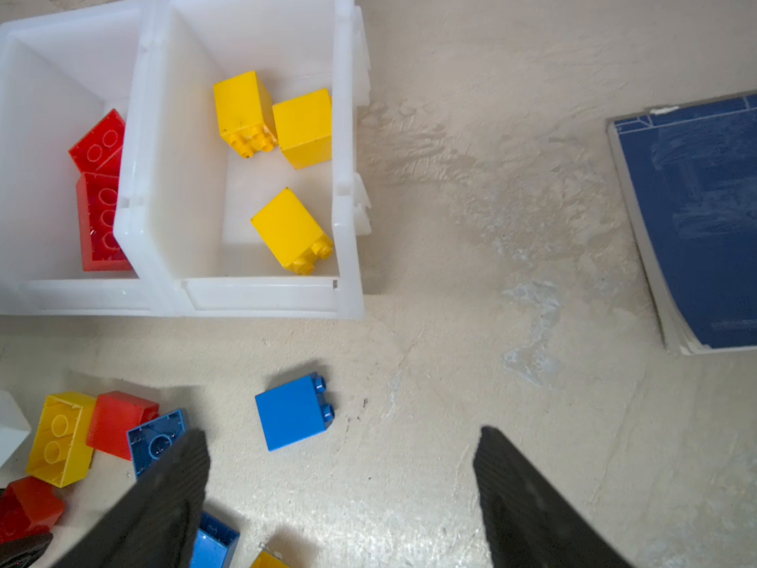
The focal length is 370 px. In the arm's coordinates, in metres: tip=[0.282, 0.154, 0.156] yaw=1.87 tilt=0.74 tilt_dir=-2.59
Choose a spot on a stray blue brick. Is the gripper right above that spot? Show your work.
Stray blue brick: at (295, 411)
Going straight down, the gripper lands at: (390, 390)
Error right in the image ≈ -0.056 m
Error up in the image ≈ -0.011 m
Image right, in the arm's axes = (cos(yaw), sin(yaw)) = (cos(1.87), sin(1.87)) = (-0.295, 0.956)
Image up, in the arm's axes = (-sin(yaw), cos(yaw)) = (-0.956, -0.295)
Move = error right * image right + error up * image up = -0.056 * (-0.295, 0.956) + (-0.011) * (-0.956, -0.295) = (0.027, -0.050) m
Target = tip + move = (0.282, 0.154) + (0.027, -0.050) = (0.309, 0.104) m
Distance to move = sqrt(0.027^2 + (-0.050)^2) = 0.057 m
Lined up (within 0.02 m)? 0.057 >= 0.02, so no
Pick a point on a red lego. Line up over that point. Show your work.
Red lego: at (124, 411)
Going straight down, the gripper lands at: (390, 390)
Error right in the image ≈ -0.176 m
Error up in the image ≈ -0.014 m
Image right, in the arm's axes = (cos(yaw), sin(yaw)) = (cos(1.87), sin(1.87)) = (-0.295, 0.956)
Image up, in the arm's axes = (-sin(yaw), cos(yaw)) = (-0.956, -0.295)
Move = error right * image right + error up * image up = -0.176 * (-0.295, 0.956) + (-0.014) * (-0.956, -0.295) = (0.065, -0.164) m
Target = tip + move = (0.282, 0.154) + (0.065, -0.164) = (0.347, -0.010) m
Distance to move = sqrt(0.065^2 + (-0.164)^2) = 0.176 m
Lined up to begin with (within 0.02 m)? 0.176 >= 0.02, so no
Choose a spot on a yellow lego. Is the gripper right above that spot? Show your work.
Yellow lego: at (61, 455)
Going straight down, the gripper lands at: (390, 390)
Error right in the image ≈ -0.216 m
Error up in the image ≈ -0.040 m
Image right, in the arm's axes = (cos(yaw), sin(yaw)) = (cos(1.87), sin(1.87)) = (-0.295, 0.956)
Image up, in the arm's axes = (-sin(yaw), cos(yaw)) = (-0.956, -0.295)
Move = error right * image right + error up * image up = -0.216 * (-0.295, 0.956) + (-0.040) * (-0.956, -0.295) = (0.102, -0.195) m
Target = tip + move = (0.282, 0.154) + (0.102, -0.195) = (0.384, -0.041) m
Distance to move = sqrt(0.102^2 + (-0.195)^2) = 0.220 m
Lined up (within 0.02 m)? 0.220 >= 0.02, so no
